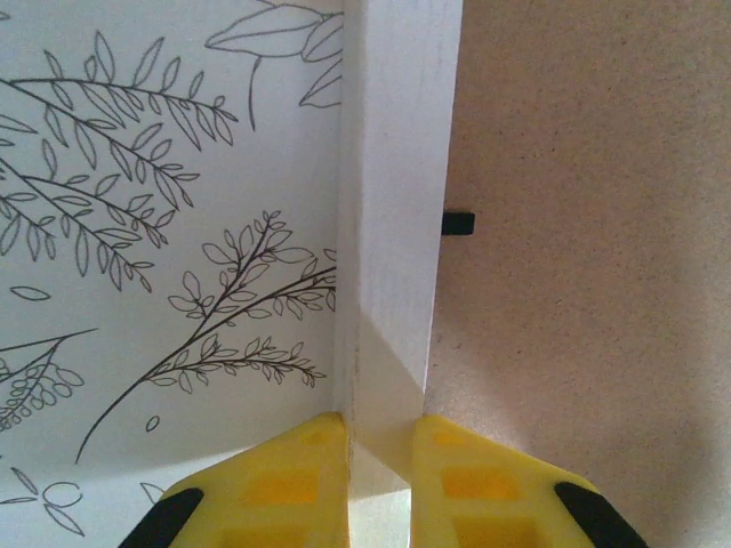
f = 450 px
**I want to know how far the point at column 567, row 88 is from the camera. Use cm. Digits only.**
8.9

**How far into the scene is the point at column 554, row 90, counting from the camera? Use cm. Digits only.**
8.8

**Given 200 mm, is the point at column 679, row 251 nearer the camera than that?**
yes

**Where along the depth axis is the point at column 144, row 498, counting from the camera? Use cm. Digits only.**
9.6

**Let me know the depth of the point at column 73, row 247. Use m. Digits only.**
0.077

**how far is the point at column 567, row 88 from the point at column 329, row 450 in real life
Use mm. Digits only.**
83

